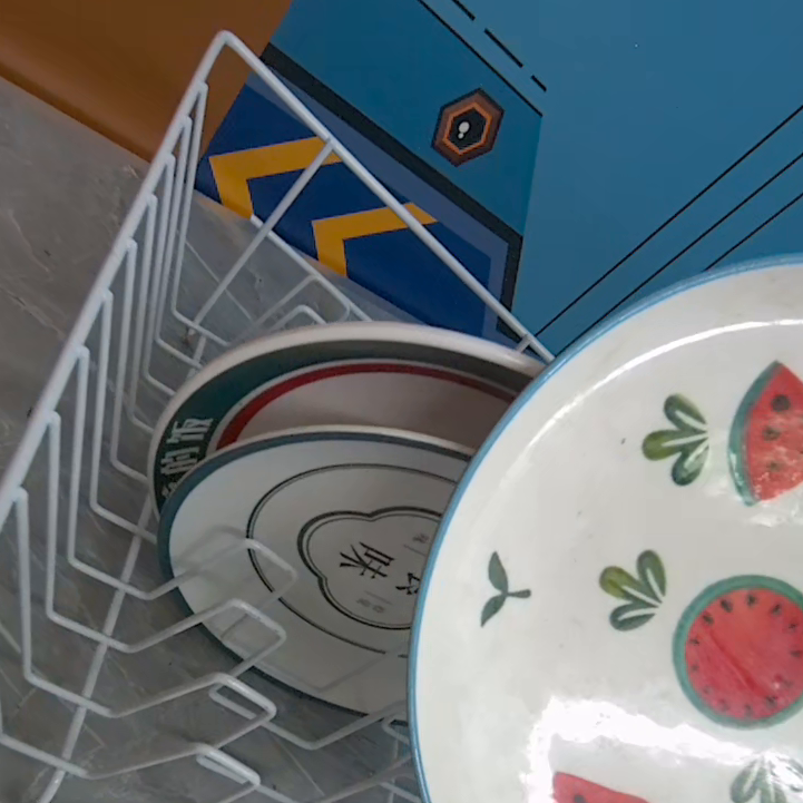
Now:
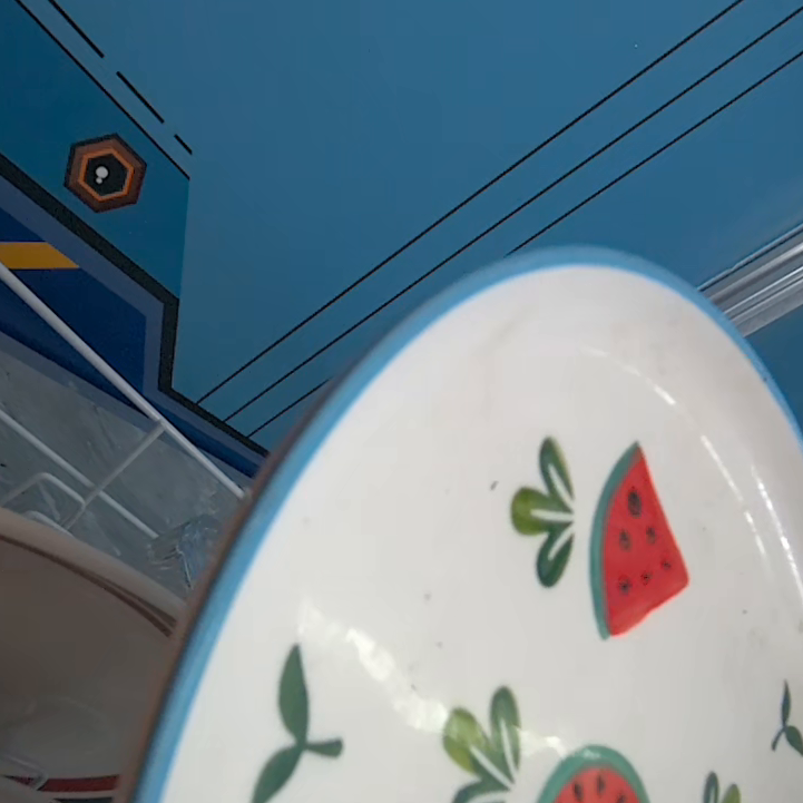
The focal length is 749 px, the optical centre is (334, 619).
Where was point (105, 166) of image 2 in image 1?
[467, 121]
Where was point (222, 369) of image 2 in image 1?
[561, 301]
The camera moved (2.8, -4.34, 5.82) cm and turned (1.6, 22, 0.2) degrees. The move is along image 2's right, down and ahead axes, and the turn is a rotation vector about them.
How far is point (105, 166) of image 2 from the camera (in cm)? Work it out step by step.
Match in image 1: (467, 121)
Lens distortion: small, but non-square pixels can throw off triangulation
Depth by eye ≈ 43.1 cm
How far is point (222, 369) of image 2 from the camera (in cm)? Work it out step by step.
Match in image 1: (561, 301)
Lens distortion: small, but non-square pixels can throw off triangulation
Depth by eye ≈ 60.3 cm
